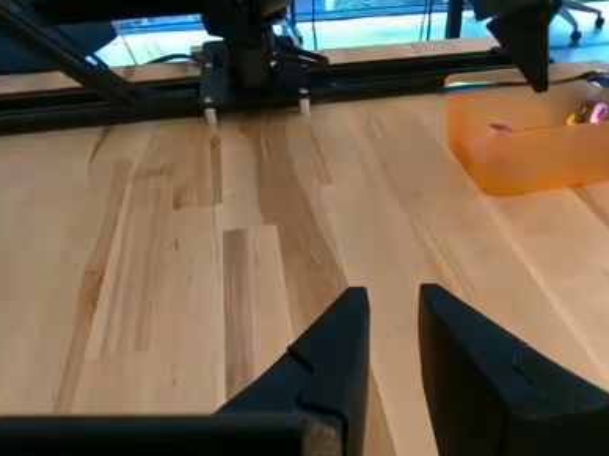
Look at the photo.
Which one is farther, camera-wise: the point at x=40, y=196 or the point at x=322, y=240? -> The point at x=40, y=196
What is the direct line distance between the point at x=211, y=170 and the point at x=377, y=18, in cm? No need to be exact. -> 299 centimeters
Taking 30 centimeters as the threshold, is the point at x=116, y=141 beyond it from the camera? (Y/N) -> Y
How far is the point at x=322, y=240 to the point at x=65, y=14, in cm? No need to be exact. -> 70 centimeters
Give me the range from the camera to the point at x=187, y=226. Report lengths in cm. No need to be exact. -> 44 centimeters
